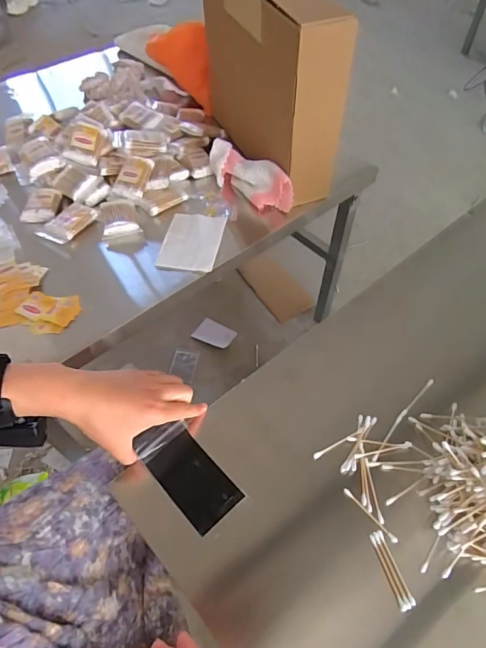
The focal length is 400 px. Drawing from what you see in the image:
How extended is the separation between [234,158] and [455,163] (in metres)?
1.362

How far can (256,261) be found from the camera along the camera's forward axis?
1291 millimetres

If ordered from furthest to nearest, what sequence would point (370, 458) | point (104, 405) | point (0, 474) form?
point (0, 474) → point (370, 458) → point (104, 405)

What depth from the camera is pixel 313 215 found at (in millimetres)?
779

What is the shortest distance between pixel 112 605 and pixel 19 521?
0.137m

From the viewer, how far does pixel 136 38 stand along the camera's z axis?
111.2cm

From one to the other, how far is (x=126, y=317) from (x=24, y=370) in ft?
0.757

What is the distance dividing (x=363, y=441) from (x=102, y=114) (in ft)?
2.487

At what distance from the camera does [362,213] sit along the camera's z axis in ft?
4.755

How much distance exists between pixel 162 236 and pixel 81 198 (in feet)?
0.534

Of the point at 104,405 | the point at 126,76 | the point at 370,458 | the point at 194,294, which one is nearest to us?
the point at 104,405

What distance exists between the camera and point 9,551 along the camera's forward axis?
0.374 metres

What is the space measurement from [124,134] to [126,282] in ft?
1.055

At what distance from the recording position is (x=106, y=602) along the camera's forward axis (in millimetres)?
407

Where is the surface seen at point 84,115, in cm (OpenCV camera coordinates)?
(-29.3, -38.1, 82.2)

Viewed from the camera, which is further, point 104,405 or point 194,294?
point 194,294

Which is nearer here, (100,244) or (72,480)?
(72,480)

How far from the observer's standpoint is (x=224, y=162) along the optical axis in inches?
30.15

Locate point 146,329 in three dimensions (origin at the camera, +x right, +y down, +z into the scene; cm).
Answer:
(-27.4, 2.4, 116.9)

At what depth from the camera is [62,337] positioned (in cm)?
57.6

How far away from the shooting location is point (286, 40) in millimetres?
595

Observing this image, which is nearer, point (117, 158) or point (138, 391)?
point (138, 391)

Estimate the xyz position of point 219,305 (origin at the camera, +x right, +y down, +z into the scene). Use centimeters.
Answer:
(-7.2, -4.9, 128.2)
